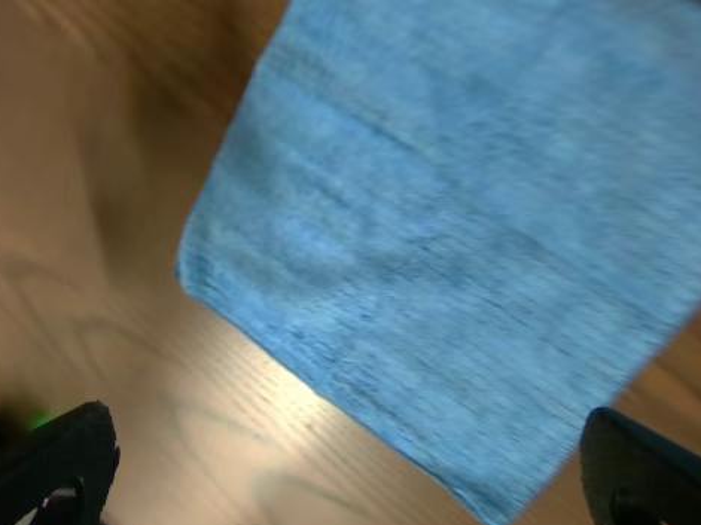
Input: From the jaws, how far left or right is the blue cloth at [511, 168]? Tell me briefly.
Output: About 9.7 centimetres to the right, I think.
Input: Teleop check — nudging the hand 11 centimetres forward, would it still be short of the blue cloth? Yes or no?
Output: yes
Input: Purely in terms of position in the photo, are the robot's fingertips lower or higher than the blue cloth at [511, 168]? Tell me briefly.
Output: The robot's fingertips are lower in the photo.
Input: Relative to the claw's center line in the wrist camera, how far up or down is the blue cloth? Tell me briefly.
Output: Around 0.6 centimetres up, I think.
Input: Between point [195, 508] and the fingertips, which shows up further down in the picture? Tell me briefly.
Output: Point [195, 508] is further down in the picture.
